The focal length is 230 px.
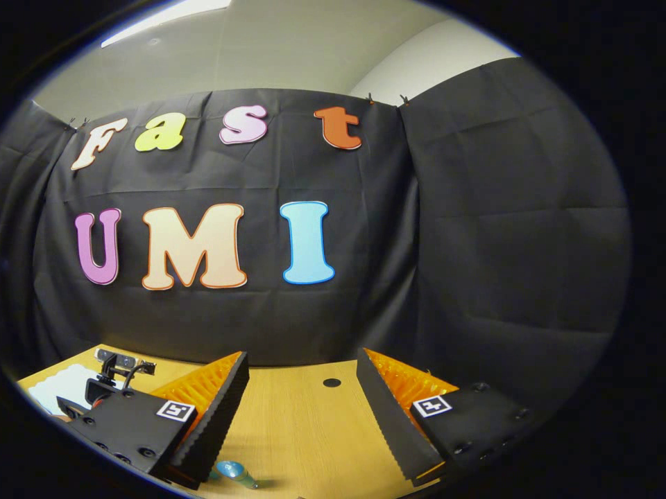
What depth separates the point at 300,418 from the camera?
0.419 m

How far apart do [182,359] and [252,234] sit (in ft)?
1.958

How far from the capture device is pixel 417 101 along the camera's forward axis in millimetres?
857

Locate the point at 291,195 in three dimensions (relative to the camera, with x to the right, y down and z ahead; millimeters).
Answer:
(-151, -226, 791)

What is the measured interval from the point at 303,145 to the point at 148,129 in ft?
2.485

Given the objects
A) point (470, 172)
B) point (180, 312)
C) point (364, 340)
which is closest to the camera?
point (180, 312)

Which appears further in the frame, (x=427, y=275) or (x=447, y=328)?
(x=427, y=275)

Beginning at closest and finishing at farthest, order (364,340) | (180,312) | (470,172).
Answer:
(180,312) → (470,172) → (364,340)

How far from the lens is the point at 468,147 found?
26.48 inches

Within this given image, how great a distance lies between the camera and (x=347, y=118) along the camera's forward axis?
0.902m

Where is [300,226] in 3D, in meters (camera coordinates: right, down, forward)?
(-0.115, -0.091, 0.780)

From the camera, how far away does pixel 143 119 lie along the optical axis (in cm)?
59.6

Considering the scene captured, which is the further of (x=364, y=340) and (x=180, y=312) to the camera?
(x=364, y=340)

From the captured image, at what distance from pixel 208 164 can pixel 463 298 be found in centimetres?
111.0

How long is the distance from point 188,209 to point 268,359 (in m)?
0.672

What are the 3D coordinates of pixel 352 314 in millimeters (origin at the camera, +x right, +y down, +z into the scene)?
(80, 280, 811)

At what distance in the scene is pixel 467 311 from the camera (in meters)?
0.678

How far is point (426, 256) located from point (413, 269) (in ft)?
0.296

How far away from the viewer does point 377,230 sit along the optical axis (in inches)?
33.76

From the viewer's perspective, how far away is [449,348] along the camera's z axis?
71.3cm

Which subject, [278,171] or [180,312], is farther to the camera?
[278,171]

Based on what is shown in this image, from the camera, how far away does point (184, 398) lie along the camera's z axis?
6.7 cm

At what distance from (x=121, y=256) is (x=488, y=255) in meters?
1.288
